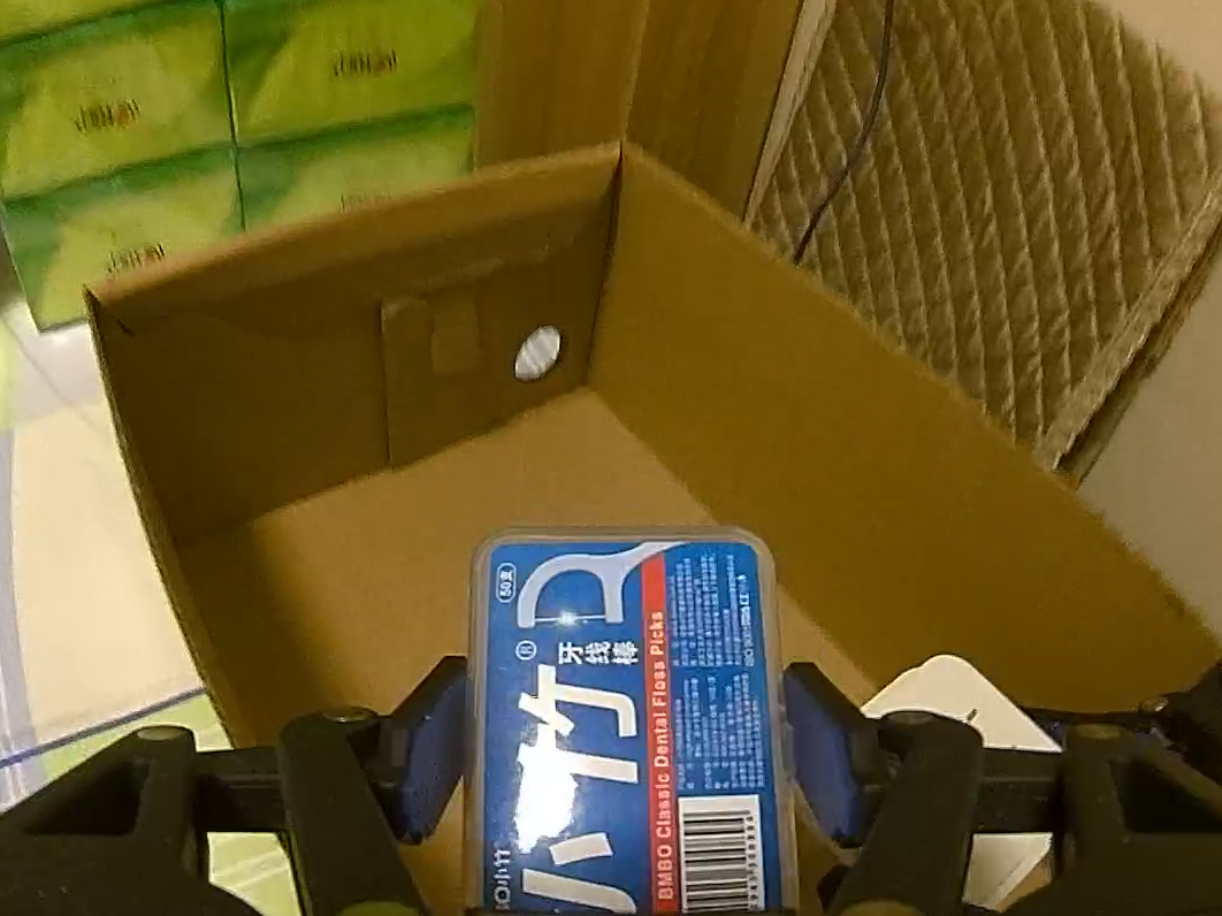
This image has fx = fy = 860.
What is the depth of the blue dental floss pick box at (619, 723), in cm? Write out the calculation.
Physical size ≈ 4.9 cm
Endpoints: (473, 723), (781, 723)
Apparent size = 781 - 473 = 308 px
Depth = focal length × physical size / apparent size = 860 × 4.9 / 308 = 13.7 cm
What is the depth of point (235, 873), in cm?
23.4
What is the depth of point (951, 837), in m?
0.072
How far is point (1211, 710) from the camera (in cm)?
16.5
